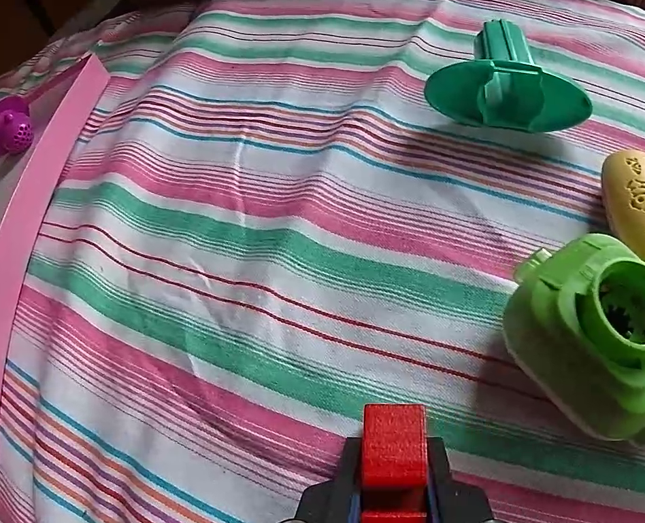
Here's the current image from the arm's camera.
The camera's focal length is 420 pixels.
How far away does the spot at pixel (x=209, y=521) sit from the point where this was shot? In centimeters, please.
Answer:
about 13 cm
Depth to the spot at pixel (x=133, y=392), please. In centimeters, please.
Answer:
about 16 cm
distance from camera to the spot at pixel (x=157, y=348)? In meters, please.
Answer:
about 0.17 m
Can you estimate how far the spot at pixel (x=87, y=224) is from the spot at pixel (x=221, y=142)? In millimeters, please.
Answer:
about 91 mm
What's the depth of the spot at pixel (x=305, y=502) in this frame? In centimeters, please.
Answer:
about 8 cm
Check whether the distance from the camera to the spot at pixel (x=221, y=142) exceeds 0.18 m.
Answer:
yes
